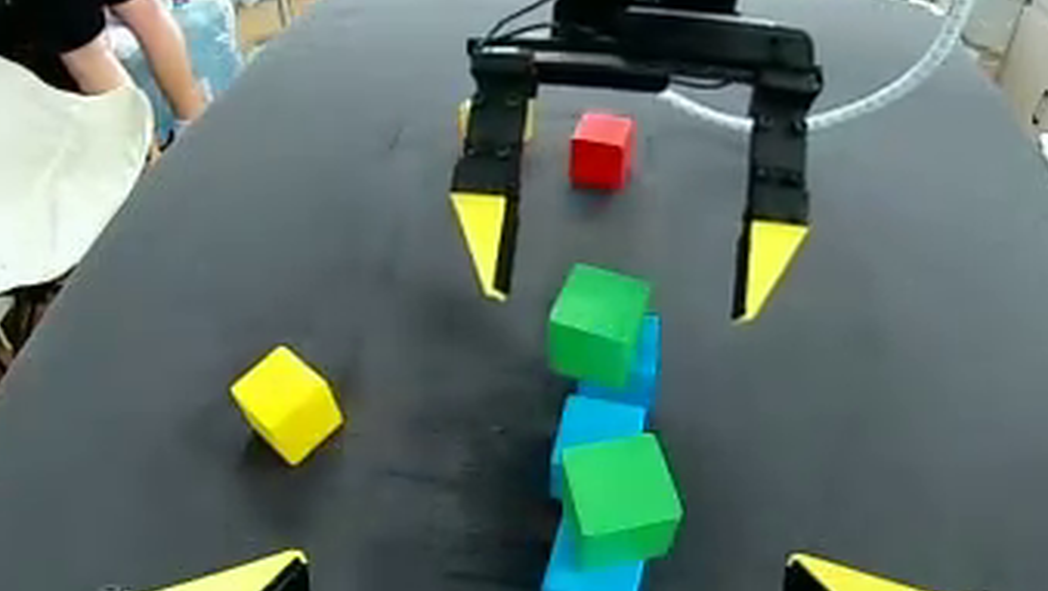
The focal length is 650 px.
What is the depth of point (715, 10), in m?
0.22
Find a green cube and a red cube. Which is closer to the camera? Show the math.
Green cube: pixel (619, 490), depth ≈ 18.9 cm
Red cube: pixel (598, 156), depth ≈ 35.6 cm
Comparison: 18.9 < 35.6
Closer to the camera: green cube
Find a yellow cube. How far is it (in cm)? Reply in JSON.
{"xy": [282, 397], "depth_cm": 24.7}
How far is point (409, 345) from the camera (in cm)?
29.9
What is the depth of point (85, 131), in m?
1.05
